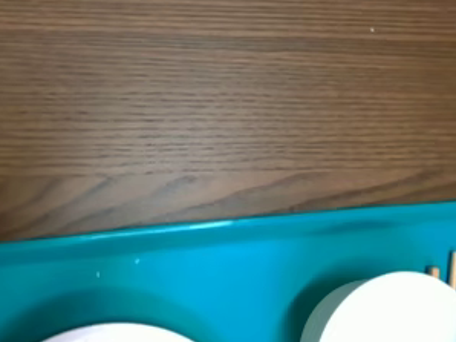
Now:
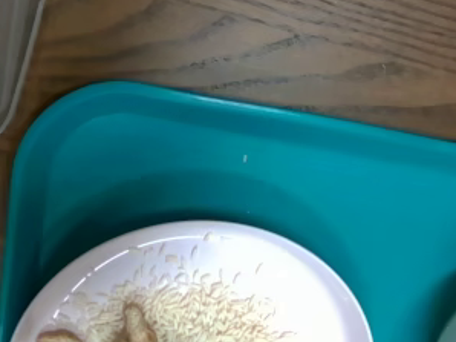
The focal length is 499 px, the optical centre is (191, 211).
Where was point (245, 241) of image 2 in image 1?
[118, 337]
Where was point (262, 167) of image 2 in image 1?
[114, 277]
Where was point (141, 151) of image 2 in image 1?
[16, 291]
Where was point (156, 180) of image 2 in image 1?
[34, 310]
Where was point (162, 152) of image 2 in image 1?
[33, 288]
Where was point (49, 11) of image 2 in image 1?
out of view
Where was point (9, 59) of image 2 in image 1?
out of view
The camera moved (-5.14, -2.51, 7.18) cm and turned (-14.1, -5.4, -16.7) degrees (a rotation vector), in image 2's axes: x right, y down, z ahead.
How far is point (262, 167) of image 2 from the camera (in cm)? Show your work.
Same point in image 1: (114, 277)
Lens distortion: small
Corrected for the turn = (114, 277) rotated by (14.1, 5.4, 16.7) degrees = (163, 137)
Parallax in x = 163 - 262 = -99 px
Pixels from centre = 163 - 191 = -28 px
Depth = (focal length * move right - pixels from centre * move ahead) / parallax = (499 * (-5.14) - (-28) * 7.18) / (-99) = (-2564.86 - (-201.04)) / (-99) = -2363.82 / (-99) = 23.9 cm
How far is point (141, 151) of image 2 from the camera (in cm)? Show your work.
Same point in image 1: (16, 291)
Lens distortion: small
Corrected for the turn = (16, 291) rotated by (14.1, 5.4, 16.7) degrees = (69, 123)
Parallax in x = 69 - 141 = -72 px
Pixels from centre = 69 - 191 = -122 px
Depth = (focal length * move right - pixels from centre * move ahead) / parallax = (499 * (-5.14) - (-122) * 7.18) / (-72) = (-2564.86 - (-875.96)) / (-72) = -1688.9 / (-72) = 23.5 cm
